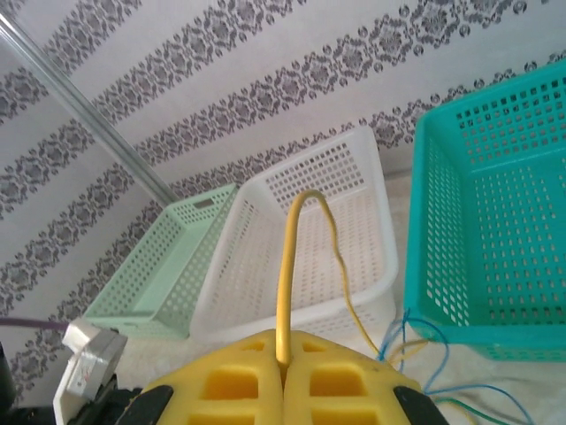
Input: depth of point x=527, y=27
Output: 41.5 centimetres from the camera.
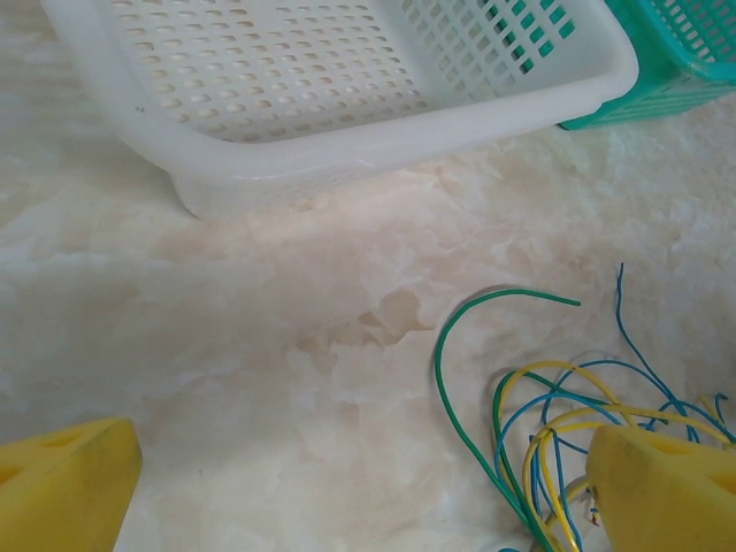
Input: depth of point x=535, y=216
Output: 32.1 centimetres from the camera.
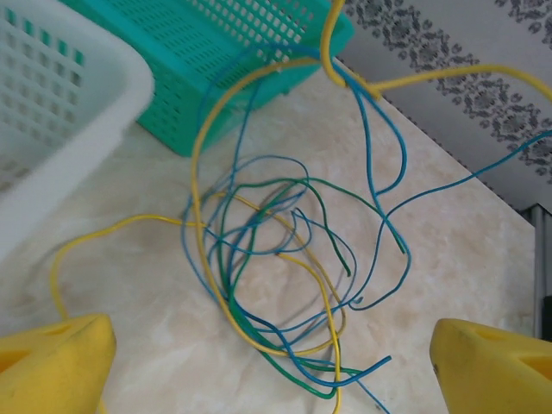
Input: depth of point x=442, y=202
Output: 45.2 centimetres from the camera.
